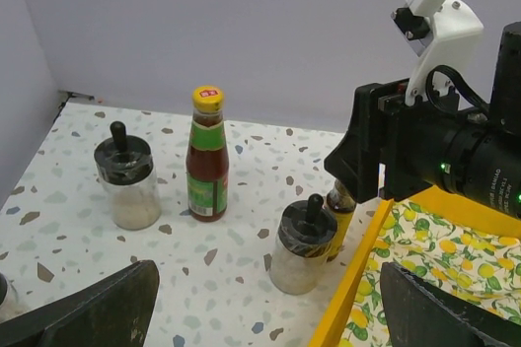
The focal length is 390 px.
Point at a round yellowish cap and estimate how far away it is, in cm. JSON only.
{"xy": [207, 96], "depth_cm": 39.9}
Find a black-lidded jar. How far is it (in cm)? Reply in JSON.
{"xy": [123, 160], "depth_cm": 43.0}
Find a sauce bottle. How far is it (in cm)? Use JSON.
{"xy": [207, 156], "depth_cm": 44.3}
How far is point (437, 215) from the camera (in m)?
0.57
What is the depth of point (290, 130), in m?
0.69
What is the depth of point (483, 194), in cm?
25.7
